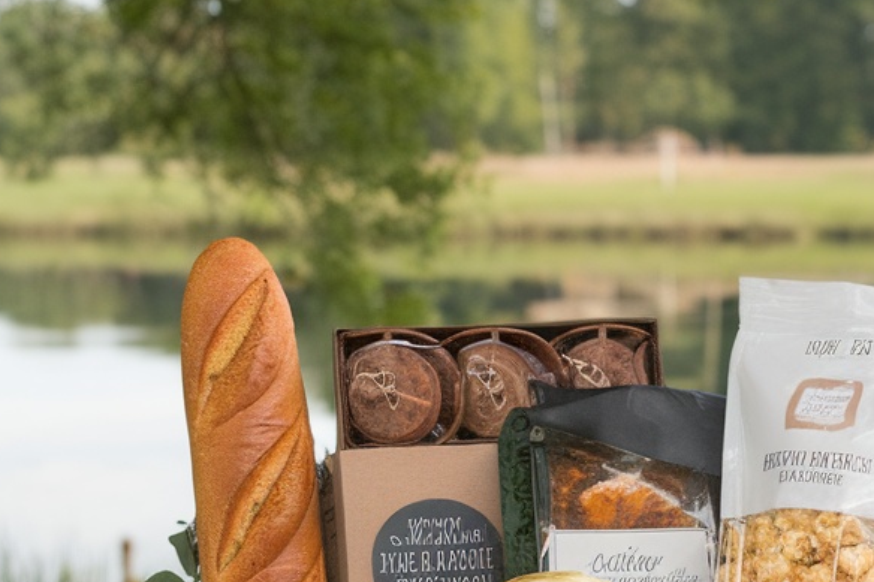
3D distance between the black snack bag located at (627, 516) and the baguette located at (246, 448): 0.23 m.
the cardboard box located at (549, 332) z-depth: 1.71 m.
